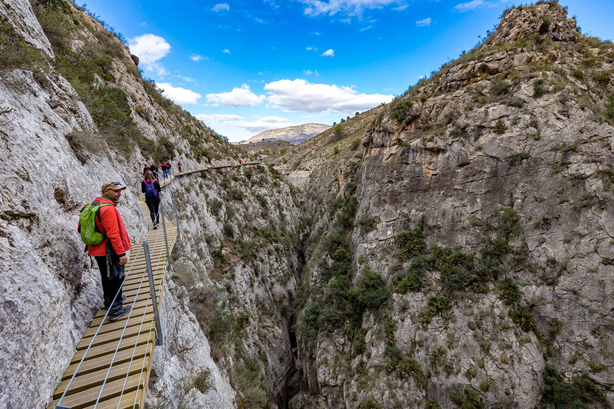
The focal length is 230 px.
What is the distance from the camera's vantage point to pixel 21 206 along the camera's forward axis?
3539 millimetres

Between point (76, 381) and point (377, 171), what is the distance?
1946 centimetres

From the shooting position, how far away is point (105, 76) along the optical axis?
1692 cm

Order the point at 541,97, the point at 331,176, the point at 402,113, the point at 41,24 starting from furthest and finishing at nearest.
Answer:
the point at 331,176, the point at 402,113, the point at 541,97, the point at 41,24

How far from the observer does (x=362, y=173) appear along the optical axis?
23.0m

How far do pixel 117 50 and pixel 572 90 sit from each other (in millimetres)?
34619

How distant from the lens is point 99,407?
310 centimetres

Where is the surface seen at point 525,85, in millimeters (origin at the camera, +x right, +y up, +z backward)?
(14114, 7688, -14586)

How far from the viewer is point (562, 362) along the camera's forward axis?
1027cm

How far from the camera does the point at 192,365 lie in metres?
6.57

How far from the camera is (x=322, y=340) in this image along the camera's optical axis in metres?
16.0

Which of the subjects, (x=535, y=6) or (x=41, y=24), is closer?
(x=41, y=24)

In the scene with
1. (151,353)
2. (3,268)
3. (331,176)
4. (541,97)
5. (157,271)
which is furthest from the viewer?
(331,176)

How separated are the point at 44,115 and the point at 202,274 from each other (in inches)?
382

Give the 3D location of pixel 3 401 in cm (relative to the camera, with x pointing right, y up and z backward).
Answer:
(-304, -198, -226)

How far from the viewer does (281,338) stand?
1995 centimetres

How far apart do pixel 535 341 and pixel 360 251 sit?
1007 centimetres

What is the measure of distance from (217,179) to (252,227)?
21.3ft

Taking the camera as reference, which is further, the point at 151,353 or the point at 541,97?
the point at 541,97

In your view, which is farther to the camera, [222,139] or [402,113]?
[222,139]

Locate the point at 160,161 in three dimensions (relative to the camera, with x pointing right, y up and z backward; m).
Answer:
(-11.51, 3.41, -17.73)

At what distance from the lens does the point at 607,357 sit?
31.0 feet

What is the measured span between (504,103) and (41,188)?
21753 mm
